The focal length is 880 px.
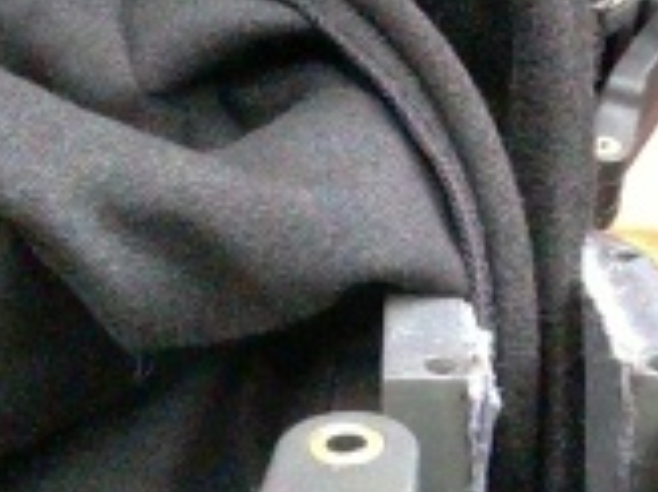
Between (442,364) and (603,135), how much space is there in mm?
115

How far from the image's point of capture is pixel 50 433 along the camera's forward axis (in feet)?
0.38

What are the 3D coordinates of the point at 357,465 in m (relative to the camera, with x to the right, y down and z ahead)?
(0.002, 0.017, 0.067)

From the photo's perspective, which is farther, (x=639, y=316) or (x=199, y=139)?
(x=199, y=139)

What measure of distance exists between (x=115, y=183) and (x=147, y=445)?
0.04 meters

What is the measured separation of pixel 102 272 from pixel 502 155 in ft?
0.15

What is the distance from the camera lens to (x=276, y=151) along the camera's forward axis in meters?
0.10

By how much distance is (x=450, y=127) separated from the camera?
0.324ft

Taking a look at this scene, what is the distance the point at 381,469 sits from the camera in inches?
2.60

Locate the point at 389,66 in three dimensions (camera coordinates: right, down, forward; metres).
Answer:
(0.007, -0.020, 0.100)

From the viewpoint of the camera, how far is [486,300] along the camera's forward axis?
0.309ft

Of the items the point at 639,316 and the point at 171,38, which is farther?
the point at 171,38

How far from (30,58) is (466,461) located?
0.233ft

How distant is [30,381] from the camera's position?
10.8 cm

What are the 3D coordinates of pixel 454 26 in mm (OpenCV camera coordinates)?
(16, -28, 110)

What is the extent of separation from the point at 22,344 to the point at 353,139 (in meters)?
0.04

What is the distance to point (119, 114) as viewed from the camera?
106 mm

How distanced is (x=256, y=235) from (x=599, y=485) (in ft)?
0.14

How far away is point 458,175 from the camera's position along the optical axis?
9.7cm

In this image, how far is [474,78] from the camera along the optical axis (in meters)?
0.11
